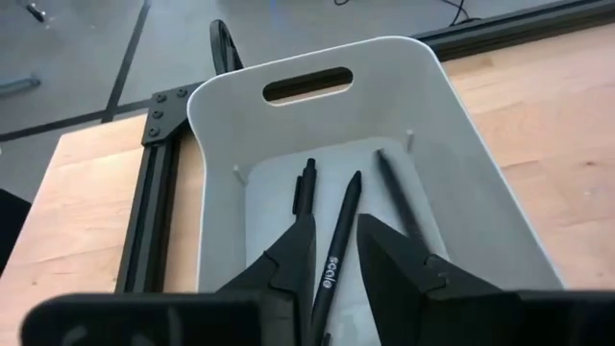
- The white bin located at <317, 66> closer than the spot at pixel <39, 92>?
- Yes.
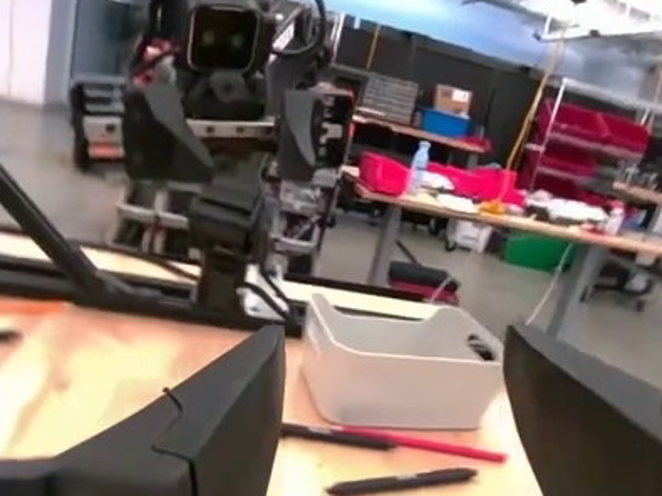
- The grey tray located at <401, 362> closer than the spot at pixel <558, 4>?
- Yes.
